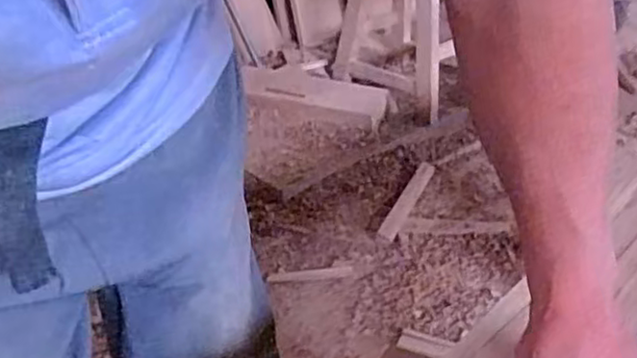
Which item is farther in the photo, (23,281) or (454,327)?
(454,327)

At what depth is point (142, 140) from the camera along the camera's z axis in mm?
589

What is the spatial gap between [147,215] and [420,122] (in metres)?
1.640

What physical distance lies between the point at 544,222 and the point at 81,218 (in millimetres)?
377

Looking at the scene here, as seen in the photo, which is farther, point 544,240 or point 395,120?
point 395,120

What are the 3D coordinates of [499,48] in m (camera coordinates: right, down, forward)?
(0.094, -0.067, 0.350)

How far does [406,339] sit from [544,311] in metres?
1.012

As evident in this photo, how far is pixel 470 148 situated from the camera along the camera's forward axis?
6.947 feet

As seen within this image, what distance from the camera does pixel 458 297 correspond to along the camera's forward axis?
1.516 metres

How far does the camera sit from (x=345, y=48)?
8.080 feet

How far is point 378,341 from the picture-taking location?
4.643ft

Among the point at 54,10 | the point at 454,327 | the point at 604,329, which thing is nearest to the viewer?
the point at 54,10

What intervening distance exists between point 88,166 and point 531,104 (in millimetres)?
347

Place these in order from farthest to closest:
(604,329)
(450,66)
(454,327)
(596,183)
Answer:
1. (450,66)
2. (454,327)
3. (604,329)
4. (596,183)

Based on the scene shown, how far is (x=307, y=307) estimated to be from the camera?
1.527m

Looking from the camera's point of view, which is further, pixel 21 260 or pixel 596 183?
pixel 21 260

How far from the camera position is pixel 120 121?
21.41 inches

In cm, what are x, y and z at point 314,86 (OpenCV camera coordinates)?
(-0.8, -30.7, 232.1)

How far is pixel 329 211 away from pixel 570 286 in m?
1.427

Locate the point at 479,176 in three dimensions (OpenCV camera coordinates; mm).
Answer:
(475, -7, 1988)

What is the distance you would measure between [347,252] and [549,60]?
53.81 inches

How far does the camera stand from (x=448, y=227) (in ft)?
5.787

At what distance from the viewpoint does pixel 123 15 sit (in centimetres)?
27.3
